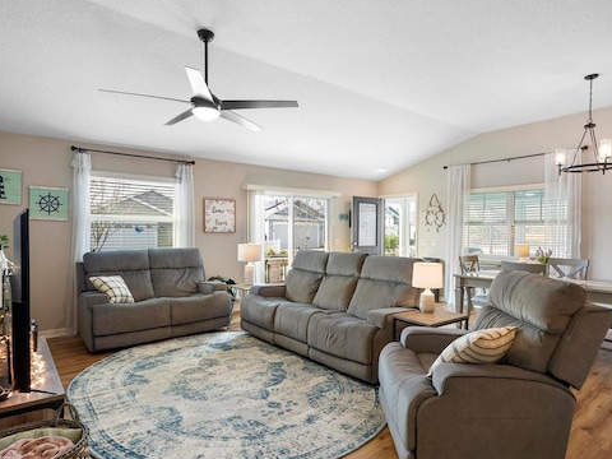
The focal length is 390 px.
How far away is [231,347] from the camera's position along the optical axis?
4.19 m

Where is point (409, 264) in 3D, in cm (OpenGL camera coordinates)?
(100, -34, -369)

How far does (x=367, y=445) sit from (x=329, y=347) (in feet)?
3.78

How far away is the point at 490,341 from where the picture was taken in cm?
187

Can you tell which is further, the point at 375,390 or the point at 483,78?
the point at 483,78

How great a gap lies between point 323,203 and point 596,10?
516 centimetres

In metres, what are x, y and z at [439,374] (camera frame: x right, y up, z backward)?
(0.65, -0.71, -1.87)

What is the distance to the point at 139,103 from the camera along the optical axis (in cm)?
440

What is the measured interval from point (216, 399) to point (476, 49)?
371cm

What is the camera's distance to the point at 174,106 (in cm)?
453

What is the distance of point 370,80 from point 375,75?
127mm

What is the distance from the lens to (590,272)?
5.15 meters

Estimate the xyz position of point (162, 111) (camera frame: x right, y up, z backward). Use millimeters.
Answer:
(-1649, 1356, -4624)

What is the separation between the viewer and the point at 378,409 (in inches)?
106

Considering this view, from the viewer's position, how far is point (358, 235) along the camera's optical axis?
25.4ft

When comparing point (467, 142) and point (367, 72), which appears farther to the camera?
point (467, 142)

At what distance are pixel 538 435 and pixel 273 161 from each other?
18.0 ft

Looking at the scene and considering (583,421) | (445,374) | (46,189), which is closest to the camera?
(445,374)

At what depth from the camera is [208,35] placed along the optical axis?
130 inches

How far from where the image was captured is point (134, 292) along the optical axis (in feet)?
15.7

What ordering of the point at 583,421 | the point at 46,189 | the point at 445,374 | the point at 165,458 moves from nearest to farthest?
the point at 445,374 < the point at 165,458 < the point at 583,421 < the point at 46,189

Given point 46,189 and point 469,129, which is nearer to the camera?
point 46,189

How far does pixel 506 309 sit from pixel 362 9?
2.37 metres
